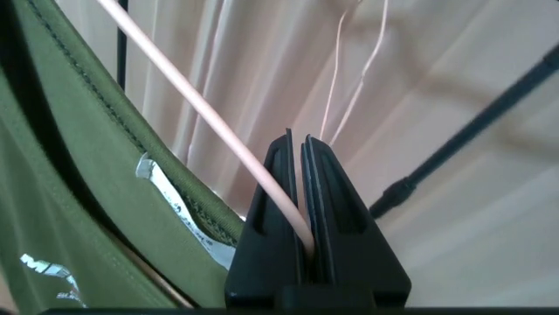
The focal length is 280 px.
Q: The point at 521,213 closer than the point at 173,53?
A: yes
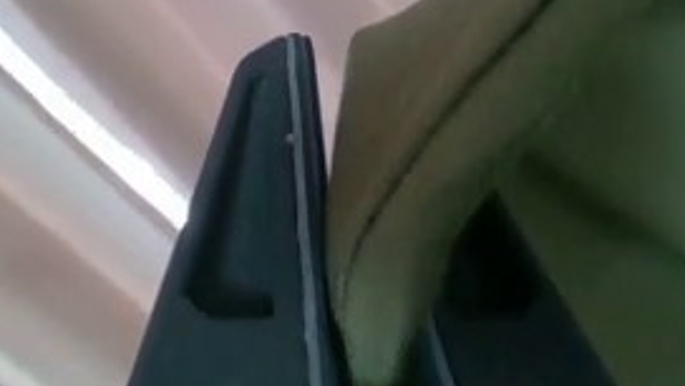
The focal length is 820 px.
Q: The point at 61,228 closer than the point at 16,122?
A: no
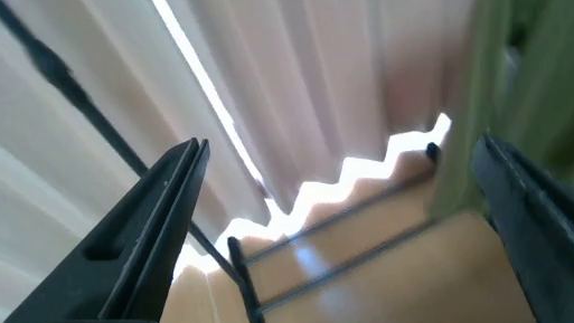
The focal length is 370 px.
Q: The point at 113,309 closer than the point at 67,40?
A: yes
